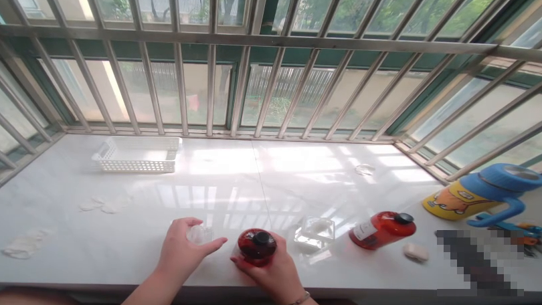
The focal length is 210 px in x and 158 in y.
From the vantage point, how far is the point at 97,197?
458 mm

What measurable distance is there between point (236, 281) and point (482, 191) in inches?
24.66

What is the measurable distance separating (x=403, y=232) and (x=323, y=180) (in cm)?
29.0

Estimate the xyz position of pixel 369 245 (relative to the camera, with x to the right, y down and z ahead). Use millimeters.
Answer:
(228, 298, 541)

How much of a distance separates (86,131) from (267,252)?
889mm

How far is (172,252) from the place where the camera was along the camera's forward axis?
1.032 ft

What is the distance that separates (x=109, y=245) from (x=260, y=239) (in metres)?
0.358

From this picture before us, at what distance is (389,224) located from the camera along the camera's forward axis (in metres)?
0.478

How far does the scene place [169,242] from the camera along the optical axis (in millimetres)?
328

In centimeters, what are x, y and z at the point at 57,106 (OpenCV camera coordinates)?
(-82.1, -25.1, 65.6)

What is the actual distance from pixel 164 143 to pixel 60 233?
48.2cm

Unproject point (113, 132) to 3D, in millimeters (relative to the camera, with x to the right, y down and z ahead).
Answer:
(-638, -117, 732)

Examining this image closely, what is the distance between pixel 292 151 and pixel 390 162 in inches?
14.89

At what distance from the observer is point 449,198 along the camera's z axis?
0.669m

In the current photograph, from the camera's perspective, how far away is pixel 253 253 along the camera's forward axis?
35.6 cm

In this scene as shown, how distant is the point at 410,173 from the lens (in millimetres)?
926

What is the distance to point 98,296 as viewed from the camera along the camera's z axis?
0.378 meters

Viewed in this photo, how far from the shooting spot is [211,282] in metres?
0.359
